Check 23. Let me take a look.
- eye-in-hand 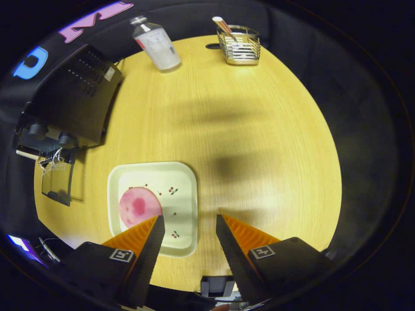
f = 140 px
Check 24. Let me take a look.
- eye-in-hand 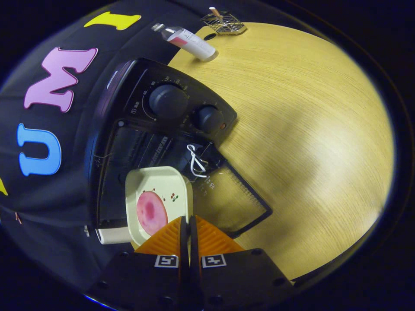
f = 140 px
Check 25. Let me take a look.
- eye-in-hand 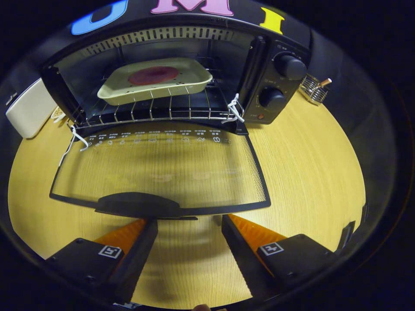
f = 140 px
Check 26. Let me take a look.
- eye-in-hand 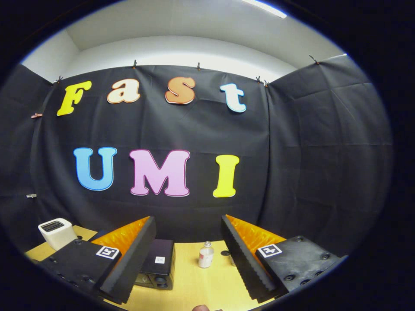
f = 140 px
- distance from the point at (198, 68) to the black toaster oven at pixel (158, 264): 135.6 cm
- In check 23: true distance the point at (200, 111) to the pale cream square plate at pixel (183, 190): 13.8 cm
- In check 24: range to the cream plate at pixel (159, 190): 18.3 cm
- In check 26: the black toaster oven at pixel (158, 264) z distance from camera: 28.0 cm
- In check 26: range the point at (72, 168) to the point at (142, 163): 52.8 cm
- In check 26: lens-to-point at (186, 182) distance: 83.3 cm
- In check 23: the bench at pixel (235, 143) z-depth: 18.9 cm
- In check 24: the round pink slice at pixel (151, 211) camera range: 18.4 cm
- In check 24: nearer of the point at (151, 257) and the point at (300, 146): the point at (151, 257)
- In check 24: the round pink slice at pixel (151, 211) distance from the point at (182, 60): 50.6 cm
